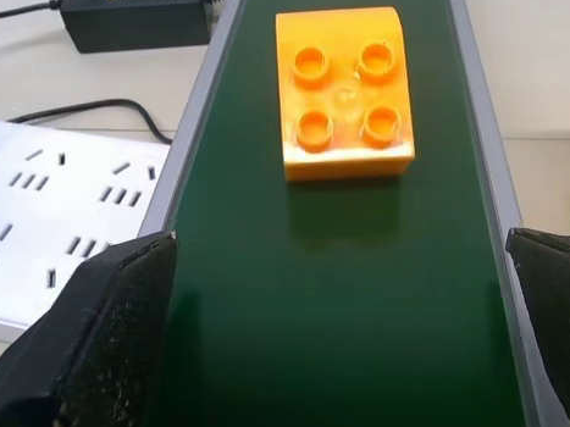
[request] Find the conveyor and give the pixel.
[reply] (342, 309)
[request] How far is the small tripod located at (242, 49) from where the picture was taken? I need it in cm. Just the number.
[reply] small tripod not found
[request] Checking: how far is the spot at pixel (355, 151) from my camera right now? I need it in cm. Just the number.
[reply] 11.4
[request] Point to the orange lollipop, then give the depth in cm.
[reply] no orange lollipop in view
